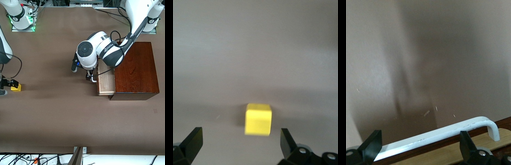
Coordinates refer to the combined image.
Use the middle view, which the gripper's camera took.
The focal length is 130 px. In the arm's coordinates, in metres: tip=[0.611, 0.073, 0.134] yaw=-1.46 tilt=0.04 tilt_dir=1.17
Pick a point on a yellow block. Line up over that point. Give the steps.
Yellow block: at (258, 119)
Spot straight below the gripper: (247, 108)
Gap right in the image: about 0.021 m
Gap up in the image: about -0.018 m
Image right, in the arm's axes = (cos(yaw), sin(yaw)) = (cos(-1.46), sin(-1.46)) = (0.111, -0.994)
Image up, in the arm's axes = (-sin(yaw), cos(yaw)) = (0.994, 0.111)
Move = gap right * image right + gap up * image up = 0.021 * (0.111, -0.994) + (-0.018) * (0.994, 0.111) = (-0.016, -0.023) m
Target = tip + move = (0.611, 0.073) + (-0.016, -0.023) = (0.595, 0.050) m
Distance to move = sqrt((-0.016)^2 + (-0.023)^2) = 0.028 m
Lined up before moving (within 0.02 m)? 0.028 >= 0.02, so no
